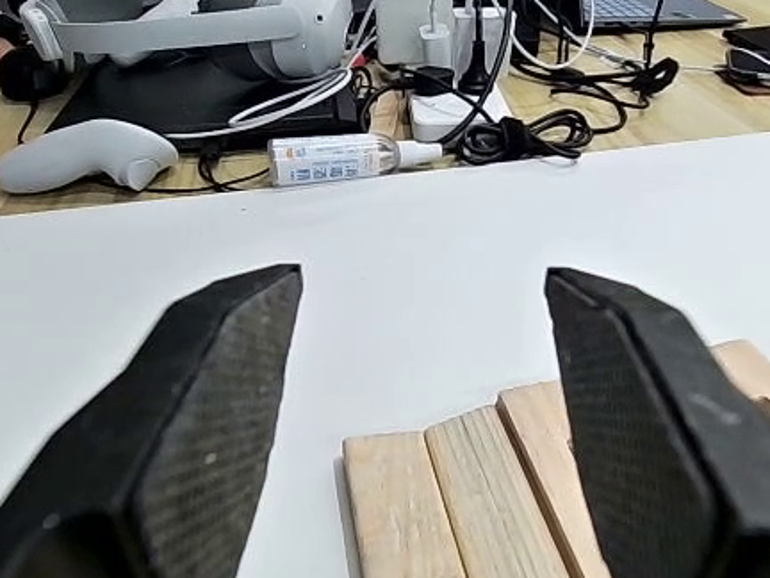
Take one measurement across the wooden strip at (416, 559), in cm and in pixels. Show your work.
Actual span ≈ 3.5 cm
Edge pixels: (362, 569), (457, 552)
Span in pixels = √((457 - 362)² + (569 - 552)²) = 97 px
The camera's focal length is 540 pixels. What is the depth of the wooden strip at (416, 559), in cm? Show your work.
Distance = focal length · actual span / span in pixels = 540 · 3.5 / 97 = 19.5 cm
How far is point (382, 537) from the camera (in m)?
0.202
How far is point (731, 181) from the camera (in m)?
0.436
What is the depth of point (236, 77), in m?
0.503
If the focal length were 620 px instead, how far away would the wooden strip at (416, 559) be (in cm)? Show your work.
Distance = focal length · actual span / span in pixels = 620 · 3.5 / 97 = 22.4 cm
